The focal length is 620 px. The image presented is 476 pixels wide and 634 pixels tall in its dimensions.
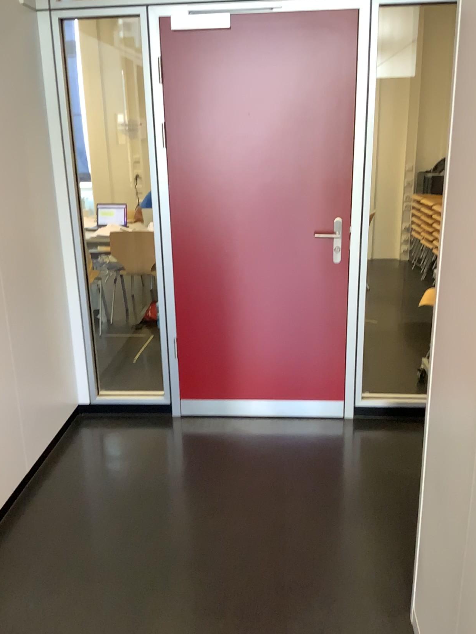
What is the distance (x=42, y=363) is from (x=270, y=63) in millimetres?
1829

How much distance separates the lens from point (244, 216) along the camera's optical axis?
3.18 meters

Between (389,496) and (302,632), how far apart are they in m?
0.89

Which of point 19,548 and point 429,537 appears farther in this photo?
point 19,548

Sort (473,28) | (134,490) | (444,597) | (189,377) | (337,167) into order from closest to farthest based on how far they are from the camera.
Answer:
(473,28)
(444,597)
(134,490)
(337,167)
(189,377)

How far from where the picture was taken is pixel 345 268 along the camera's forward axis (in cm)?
320

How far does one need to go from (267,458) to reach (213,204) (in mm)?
1326

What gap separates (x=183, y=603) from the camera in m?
2.13

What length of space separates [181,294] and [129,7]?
1.42 m

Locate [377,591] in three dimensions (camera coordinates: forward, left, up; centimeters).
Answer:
(217, -49, -97)

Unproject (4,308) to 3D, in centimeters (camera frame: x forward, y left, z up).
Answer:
(256, 97, 4)

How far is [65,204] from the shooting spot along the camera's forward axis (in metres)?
3.25

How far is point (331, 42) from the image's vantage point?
291 cm

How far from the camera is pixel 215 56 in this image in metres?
2.96

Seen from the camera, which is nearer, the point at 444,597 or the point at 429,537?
the point at 444,597

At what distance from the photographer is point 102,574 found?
2.28 meters

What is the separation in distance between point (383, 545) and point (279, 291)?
4.56 feet

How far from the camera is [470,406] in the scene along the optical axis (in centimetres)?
140

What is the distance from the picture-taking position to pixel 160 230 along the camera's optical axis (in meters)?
3.25

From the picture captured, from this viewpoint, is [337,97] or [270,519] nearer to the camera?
[270,519]

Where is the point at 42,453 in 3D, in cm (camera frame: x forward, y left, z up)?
(304, 97, -68)

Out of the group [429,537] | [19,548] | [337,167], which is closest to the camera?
[429,537]

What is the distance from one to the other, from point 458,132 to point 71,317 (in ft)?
8.21
